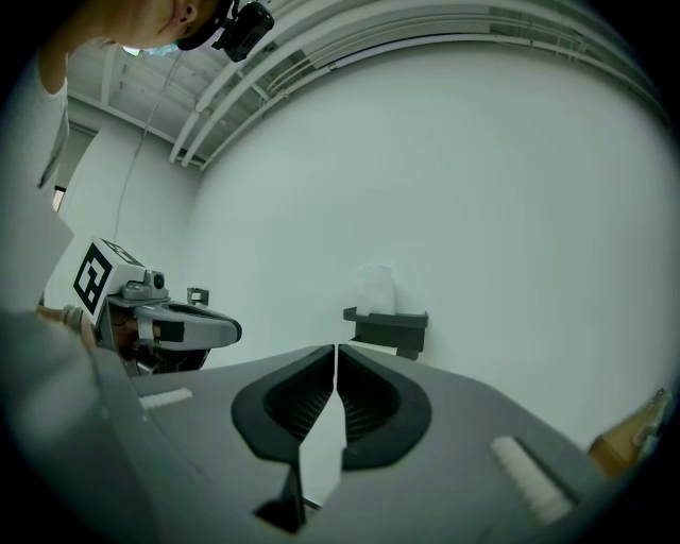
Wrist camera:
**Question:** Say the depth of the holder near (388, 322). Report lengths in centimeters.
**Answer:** The camera is 27.4 centimeters from the holder near (388, 322).

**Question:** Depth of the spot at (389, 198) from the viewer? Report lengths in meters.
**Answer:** The camera is 0.390 meters from the spot at (389, 198).

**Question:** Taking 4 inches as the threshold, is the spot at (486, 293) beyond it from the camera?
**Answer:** Yes

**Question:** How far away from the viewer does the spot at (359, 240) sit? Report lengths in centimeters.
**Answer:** Roughly 41.1 centimeters.

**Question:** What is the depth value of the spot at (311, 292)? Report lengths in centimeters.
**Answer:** Maybe 45.3 centimeters.

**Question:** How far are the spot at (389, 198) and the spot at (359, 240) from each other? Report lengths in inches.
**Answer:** They're about 5.4 inches apart.

